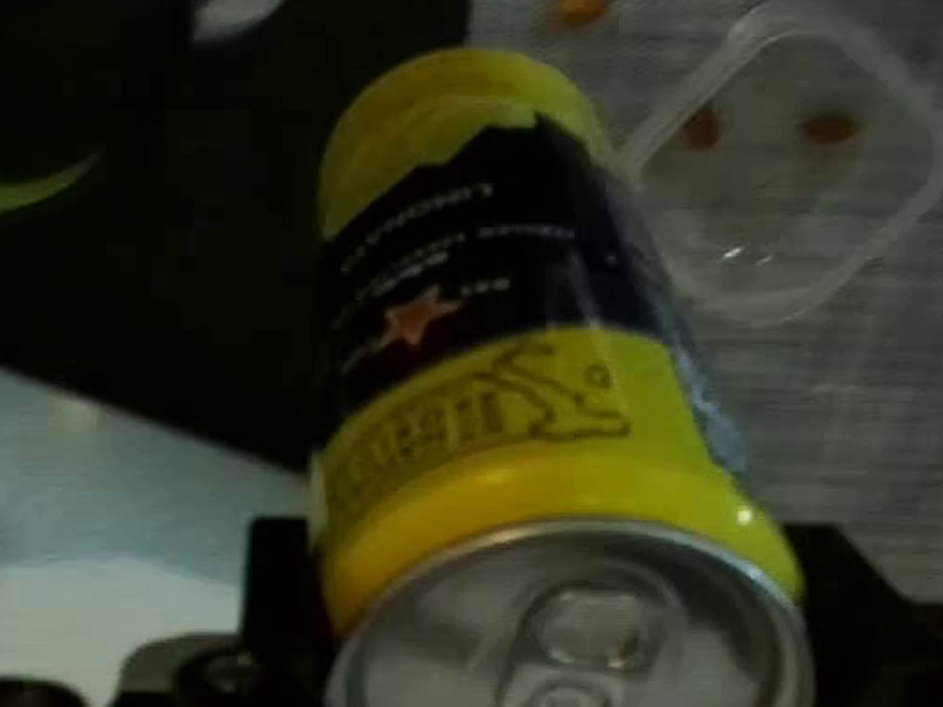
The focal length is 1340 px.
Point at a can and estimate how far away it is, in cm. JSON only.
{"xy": [563, 581], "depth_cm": 13.6}
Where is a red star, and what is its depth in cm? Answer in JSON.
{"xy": [407, 315], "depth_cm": 15.9}
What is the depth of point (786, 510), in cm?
54.0
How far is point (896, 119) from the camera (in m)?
0.439
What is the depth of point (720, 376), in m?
0.501
